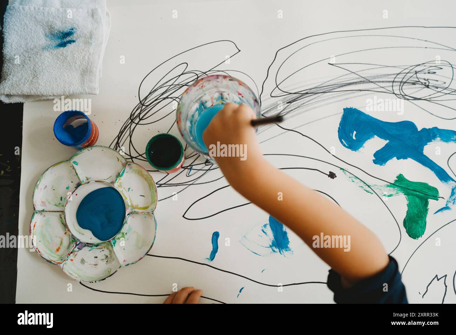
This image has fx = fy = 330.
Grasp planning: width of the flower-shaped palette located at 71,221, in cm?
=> 16.9 centimetres
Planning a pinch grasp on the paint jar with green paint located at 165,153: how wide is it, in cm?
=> 4.8 centimetres
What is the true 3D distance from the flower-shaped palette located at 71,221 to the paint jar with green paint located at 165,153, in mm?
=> 149 millimetres
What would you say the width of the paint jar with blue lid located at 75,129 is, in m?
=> 0.047 metres
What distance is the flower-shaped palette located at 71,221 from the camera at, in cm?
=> 42.2 centimetres
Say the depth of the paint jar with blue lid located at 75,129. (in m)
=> 0.431 metres
